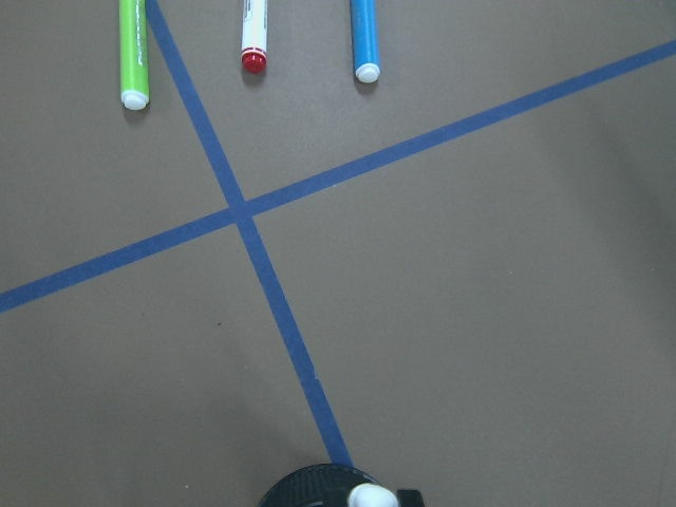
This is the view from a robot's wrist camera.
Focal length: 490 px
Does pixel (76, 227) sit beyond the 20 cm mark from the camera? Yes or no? yes
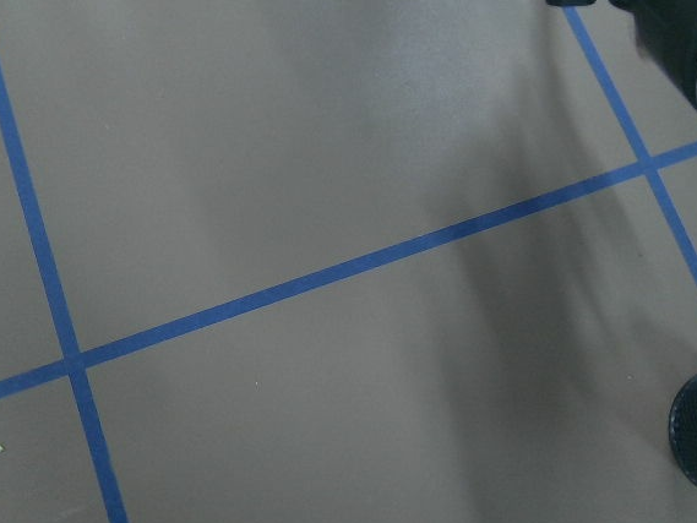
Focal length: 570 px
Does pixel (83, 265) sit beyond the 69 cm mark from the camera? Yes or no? no
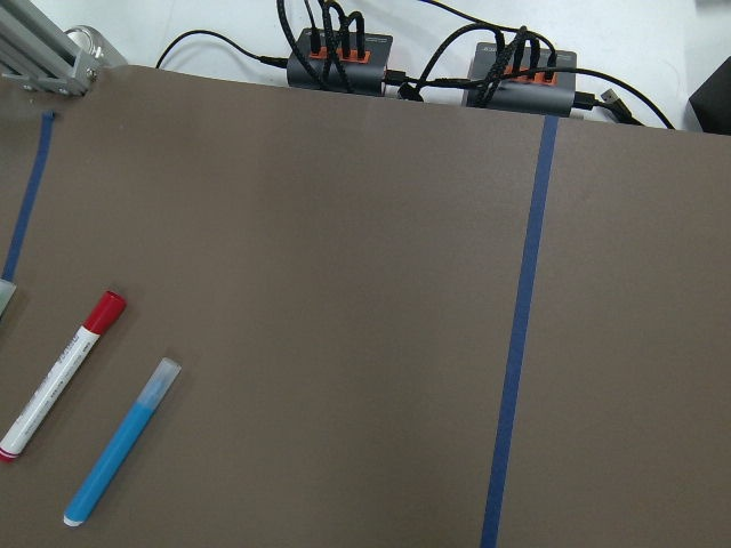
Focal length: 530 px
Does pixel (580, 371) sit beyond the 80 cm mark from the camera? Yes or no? no
